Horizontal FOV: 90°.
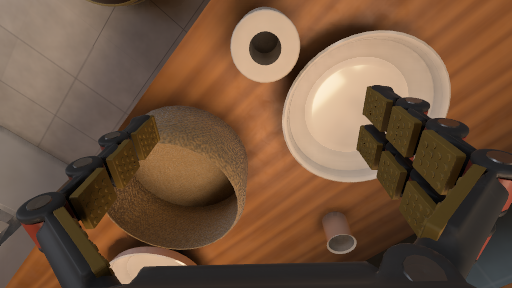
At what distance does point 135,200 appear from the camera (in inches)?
23.08

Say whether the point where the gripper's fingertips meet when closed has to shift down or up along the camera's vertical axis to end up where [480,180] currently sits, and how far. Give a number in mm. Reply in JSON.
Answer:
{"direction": "down", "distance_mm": 25}

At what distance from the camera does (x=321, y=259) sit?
762 mm

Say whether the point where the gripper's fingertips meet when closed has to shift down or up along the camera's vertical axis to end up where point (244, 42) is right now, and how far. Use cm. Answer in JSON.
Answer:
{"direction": "up", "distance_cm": 13.4}

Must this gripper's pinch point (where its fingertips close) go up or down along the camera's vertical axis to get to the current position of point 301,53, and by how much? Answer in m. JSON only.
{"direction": "up", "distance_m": 0.152}

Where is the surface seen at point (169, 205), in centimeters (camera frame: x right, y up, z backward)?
(-21.7, -15.4, -64.5)

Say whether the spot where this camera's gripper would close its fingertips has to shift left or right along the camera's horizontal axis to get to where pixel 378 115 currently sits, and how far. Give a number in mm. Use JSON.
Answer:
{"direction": "right", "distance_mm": 66}

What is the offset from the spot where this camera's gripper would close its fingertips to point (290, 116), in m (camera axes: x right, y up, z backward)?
(0.066, 0.040, -0.331)

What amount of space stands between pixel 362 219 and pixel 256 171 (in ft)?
1.042

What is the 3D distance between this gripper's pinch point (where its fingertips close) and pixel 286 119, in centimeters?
31.5

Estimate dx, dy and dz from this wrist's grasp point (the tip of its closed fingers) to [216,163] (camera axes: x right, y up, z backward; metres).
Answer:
(-0.067, -0.046, -0.261)

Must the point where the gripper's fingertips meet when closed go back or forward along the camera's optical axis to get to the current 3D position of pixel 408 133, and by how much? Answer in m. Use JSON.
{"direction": "back", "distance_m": 0.054}

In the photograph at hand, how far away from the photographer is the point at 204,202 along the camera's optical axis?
65.4cm

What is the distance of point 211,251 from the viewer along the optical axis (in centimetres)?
75.5

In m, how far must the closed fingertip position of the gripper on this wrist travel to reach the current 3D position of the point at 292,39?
0.251

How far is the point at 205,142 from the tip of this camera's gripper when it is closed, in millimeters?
280

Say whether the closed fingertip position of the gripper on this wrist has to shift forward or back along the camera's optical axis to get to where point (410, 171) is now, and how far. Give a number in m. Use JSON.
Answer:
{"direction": "back", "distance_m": 0.043}

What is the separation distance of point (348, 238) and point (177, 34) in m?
1.186

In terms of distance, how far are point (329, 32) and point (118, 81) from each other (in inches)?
51.49

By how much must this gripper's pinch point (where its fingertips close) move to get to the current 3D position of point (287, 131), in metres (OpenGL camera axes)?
(0.059, 0.010, -0.321)
